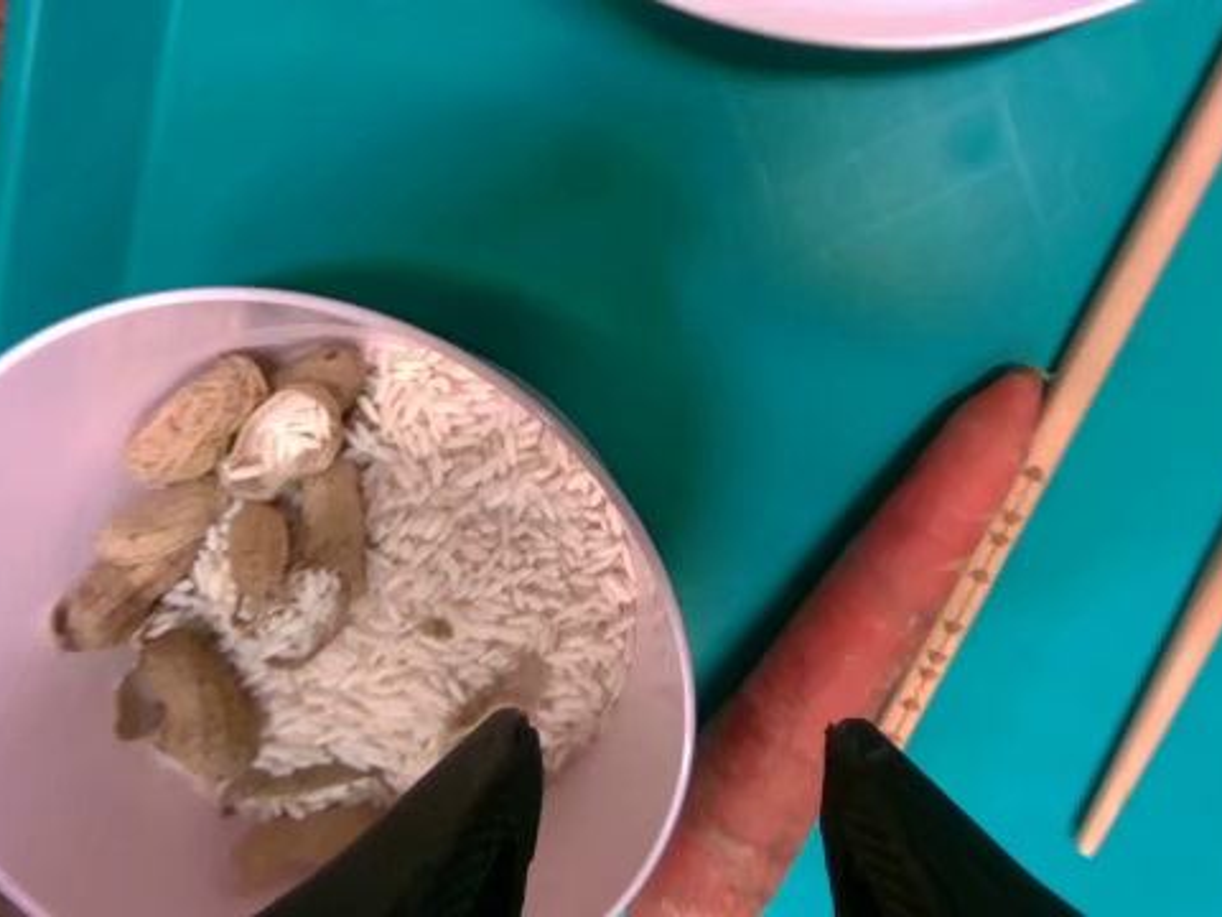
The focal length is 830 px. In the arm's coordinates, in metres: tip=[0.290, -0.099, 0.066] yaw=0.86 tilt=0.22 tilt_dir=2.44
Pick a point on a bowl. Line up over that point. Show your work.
Bowl: pixel (85, 829)
Where the gripper would land: (678, 655)
Offset right in the picture ≈ -0.099 m
Offset up in the picture ≈ -0.039 m
Picture right, in the arm's axes = (cos(yaw), sin(yaw)) = (cos(0.86), sin(0.86)) = (0.652, 0.758)
Picture up, in the arm's axes = (-sin(yaw), cos(yaw)) = (-0.758, 0.652)
Move = offset right * picture right + offset up * picture up = -0.099 * (0.652, 0.758) + (-0.039) * (-0.758, 0.652) = (-0.035, -0.100) m
New position = tip + move = (0.290, -0.099) + (-0.035, -0.100) = (0.255, -0.199) m
Length of the move = sqrt((-0.035)^2 + (-0.100)^2) = 0.106 m
Lined up already (within 0.02 m)? 0.106 >= 0.02, so no
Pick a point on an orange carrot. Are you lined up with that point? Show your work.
Orange carrot: pixel (826, 673)
Where the gripper would land: (678, 655)
Offset right in the picture ≈ 0.026 m
Offset up in the picture ≈ -0.015 m
Picture right, in the arm's axes = (cos(yaw), sin(yaw)) = (cos(0.86), sin(0.86)) = (0.652, 0.758)
Picture up, in the arm's axes = (-sin(yaw), cos(yaw)) = (-0.758, 0.652)
Move = offset right * picture right + offset up * picture up = 0.026 * (0.652, 0.758) + (-0.015) * (-0.758, 0.652) = (0.028, 0.010) m
New position = tip + move = (0.290, -0.099) + (0.028, 0.010) = (0.318, -0.089) m
Length of the move = sqrt(0.028^2 + 0.010^2) = 0.030 m
Lined up (within 0.02 m)? 0.030 >= 0.02, so no
